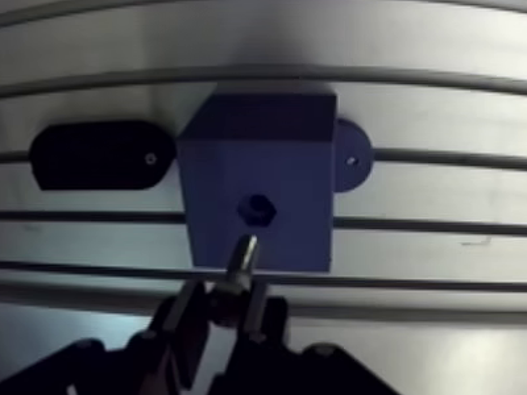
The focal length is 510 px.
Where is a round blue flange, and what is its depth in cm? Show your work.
Pixel: (355, 154)
Opposite edges: (354, 124), (354, 187)
Size in the image = 187 - 124 = 63 px
Actual size ≈ 3.8 cm
Depth = focal length × actual size / size in the image = 510 × 3.8 / 63 = 30.8 cm
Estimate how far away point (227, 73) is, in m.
0.28
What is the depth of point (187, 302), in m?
0.15
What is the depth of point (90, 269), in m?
0.38
